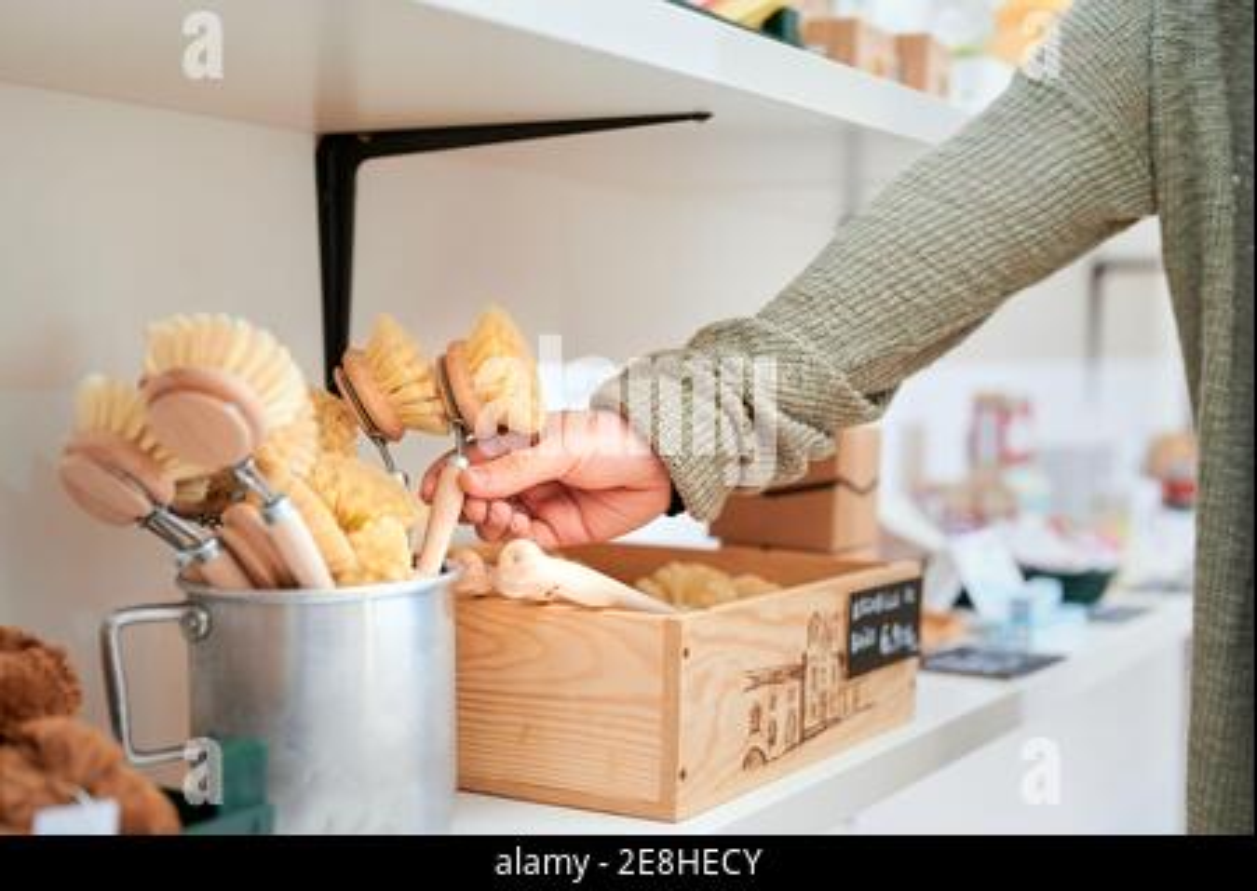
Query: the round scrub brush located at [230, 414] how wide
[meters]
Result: In reality, the round scrub brush located at [230, 414] is 0.065 m wide.
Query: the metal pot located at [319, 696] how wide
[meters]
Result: In reality, the metal pot located at [319, 696] is 0.115 m wide.
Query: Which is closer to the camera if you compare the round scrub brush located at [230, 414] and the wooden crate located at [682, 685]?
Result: Of the round scrub brush located at [230, 414] and the wooden crate located at [682, 685], the lower depth value goes to the round scrub brush.
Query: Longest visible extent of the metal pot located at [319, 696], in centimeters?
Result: Along its longest axis, the metal pot located at [319, 696] measures 16.5 cm.
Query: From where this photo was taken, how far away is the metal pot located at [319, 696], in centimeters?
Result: The camera sees the metal pot located at [319, 696] at a depth of 107.2 cm.
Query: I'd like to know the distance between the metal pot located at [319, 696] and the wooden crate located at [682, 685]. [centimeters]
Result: The direct distance between the metal pot located at [319, 696] and the wooden crate located at [682, 685] works out to 21.5 cm.
